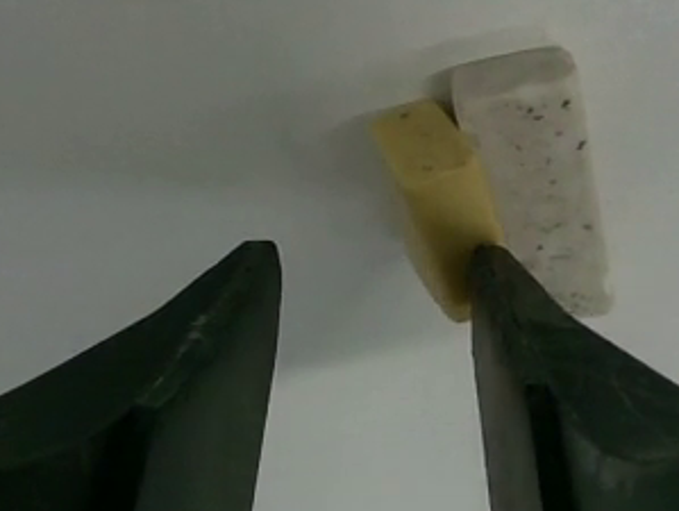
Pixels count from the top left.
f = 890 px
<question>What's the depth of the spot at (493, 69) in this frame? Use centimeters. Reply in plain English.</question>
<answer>From where the picture was taken, the spot at (493, 69) is about 14.2 cm away.</answer>
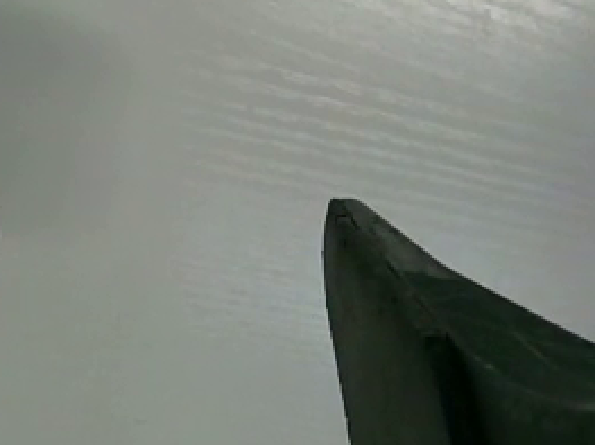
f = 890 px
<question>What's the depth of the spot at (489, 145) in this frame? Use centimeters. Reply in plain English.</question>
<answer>From where the picture was taken, the spot at (489, 145) is about 26.2 cm away.</answer>
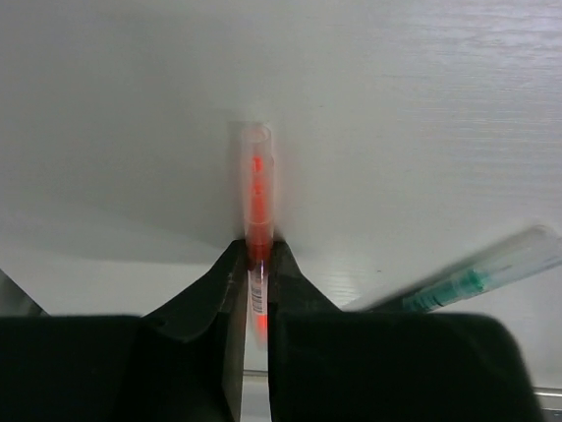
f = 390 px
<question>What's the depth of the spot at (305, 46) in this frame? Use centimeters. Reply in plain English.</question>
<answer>From where the picture was taken, the spot at (305, 46) is about 8.9 cm away.</answer>
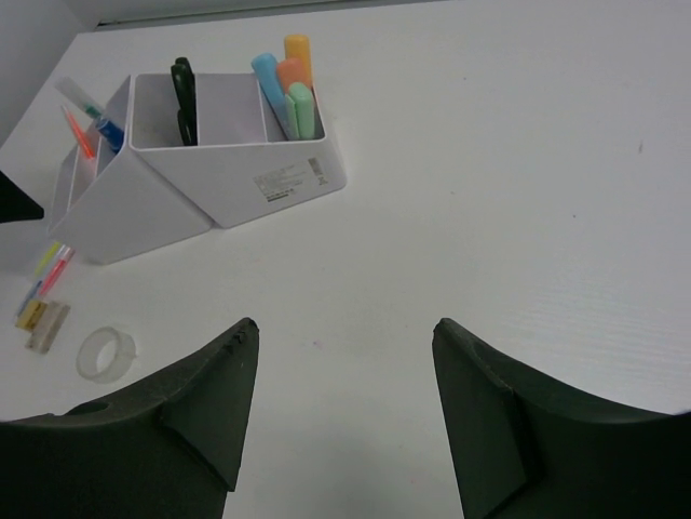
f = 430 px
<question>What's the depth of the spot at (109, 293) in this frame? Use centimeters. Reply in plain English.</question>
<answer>From where the picture was taken, the spot at (109, 293) is about 44.9 cm away.</answer>
